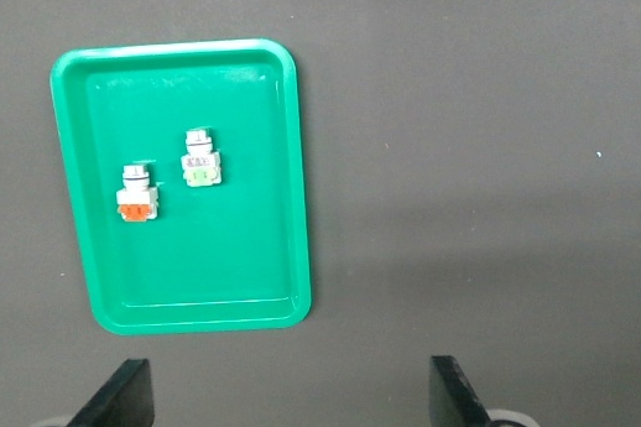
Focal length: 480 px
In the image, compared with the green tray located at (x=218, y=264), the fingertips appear lower.
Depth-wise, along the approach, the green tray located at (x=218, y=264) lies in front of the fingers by 42 centimetres.
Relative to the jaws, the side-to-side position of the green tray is 12 centimetres to the left.
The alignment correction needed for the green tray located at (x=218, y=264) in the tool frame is 12 centimetres to the left and 4 centimetres down.
